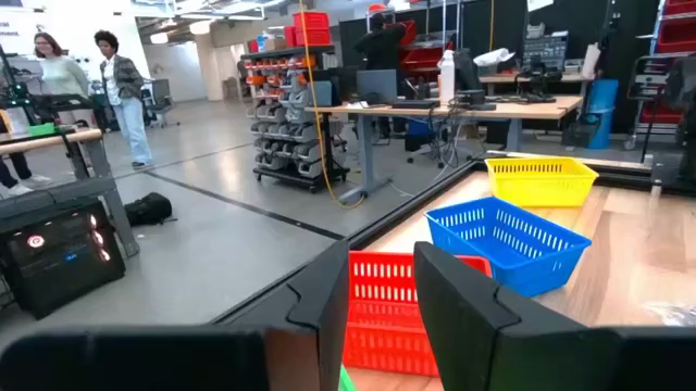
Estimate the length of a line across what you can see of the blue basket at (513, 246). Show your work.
True size ≈ 16.9 cm
Edges: (430, 210), (571, 273)
Apparent size = √((571 - 430)² + (273 - 210)²) = 154 px
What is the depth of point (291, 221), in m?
2.71
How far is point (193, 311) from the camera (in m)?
1.75
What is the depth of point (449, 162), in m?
3.72
